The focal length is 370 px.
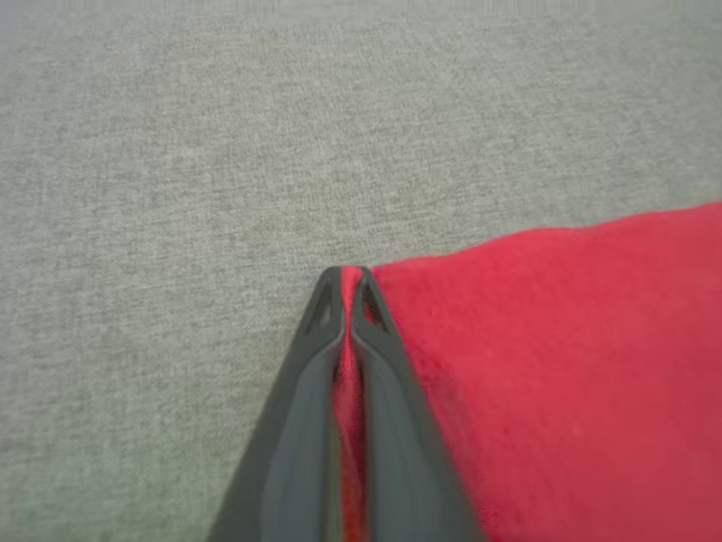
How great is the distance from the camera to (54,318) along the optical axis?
0.291 ft

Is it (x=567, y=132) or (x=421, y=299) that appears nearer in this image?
(x=421, y=299)

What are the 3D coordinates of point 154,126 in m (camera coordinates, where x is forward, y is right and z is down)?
(0.116, -0.069, -0.048)

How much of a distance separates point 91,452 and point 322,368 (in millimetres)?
58

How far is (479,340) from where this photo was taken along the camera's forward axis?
9.5 centimetres

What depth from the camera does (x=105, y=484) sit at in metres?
0.076

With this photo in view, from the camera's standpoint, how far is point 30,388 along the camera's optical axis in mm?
82

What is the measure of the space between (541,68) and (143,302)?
16.0cm

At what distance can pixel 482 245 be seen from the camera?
0.107 meters

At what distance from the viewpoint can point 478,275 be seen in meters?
0.102

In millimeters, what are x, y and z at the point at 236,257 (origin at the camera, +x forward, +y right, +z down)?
(99, -34, -4)

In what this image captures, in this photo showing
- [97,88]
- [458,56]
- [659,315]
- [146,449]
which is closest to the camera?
[146,449]

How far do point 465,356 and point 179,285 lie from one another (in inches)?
2.99

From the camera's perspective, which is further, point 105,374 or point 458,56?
point 458,56

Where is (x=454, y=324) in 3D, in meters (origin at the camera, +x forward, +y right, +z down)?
(0.097, 0.024, 0.013)

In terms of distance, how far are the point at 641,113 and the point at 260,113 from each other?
0.136 m

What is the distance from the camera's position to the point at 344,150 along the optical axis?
0.117m

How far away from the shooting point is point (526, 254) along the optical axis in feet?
0.346

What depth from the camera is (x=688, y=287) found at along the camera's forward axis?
10.4 cm

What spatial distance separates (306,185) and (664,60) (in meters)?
0.158

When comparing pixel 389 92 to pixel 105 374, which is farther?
pixel 389 92

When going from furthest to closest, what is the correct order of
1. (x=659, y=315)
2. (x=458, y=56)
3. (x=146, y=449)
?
(x=458, y=56), (x=659, y=315), (x=146, y=449)

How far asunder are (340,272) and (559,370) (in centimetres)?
5.9
